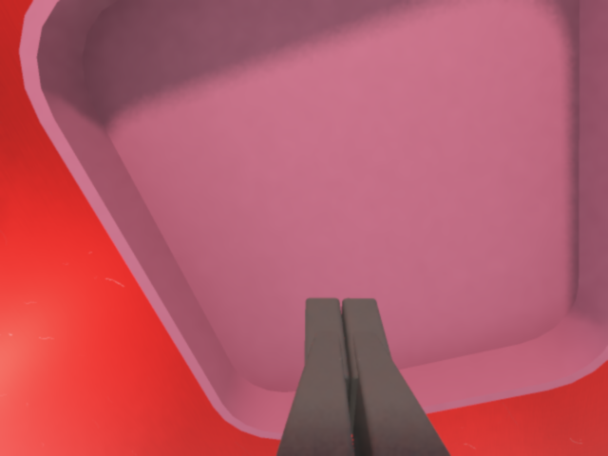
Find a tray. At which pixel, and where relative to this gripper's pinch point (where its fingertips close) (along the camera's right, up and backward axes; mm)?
(345, 180), offset (15, 60, -119)

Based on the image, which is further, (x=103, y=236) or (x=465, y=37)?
(x=103, y=236)

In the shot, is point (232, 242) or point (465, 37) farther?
point (232, 242)

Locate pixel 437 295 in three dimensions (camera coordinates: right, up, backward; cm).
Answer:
(9.8, -5.0, -26.7)

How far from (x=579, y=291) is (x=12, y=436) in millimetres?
508

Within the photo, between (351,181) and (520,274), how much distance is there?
141mm

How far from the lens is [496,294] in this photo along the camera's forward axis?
10.45 inches

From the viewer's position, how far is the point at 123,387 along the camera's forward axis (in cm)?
31.7

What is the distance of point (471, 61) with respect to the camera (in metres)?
0.200

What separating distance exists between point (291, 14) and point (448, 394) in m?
0.271

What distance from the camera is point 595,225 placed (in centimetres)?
22.5

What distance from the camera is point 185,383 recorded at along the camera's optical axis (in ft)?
1.029

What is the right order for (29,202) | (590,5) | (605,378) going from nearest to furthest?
(590,5)
(29,202)
(605,378)

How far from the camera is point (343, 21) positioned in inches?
7.58

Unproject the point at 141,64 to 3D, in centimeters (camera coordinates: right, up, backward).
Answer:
(-9.1, 9.2, -20.3)

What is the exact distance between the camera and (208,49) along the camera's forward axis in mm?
199

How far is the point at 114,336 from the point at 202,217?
0.449ft

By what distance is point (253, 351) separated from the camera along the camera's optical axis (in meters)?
0.293
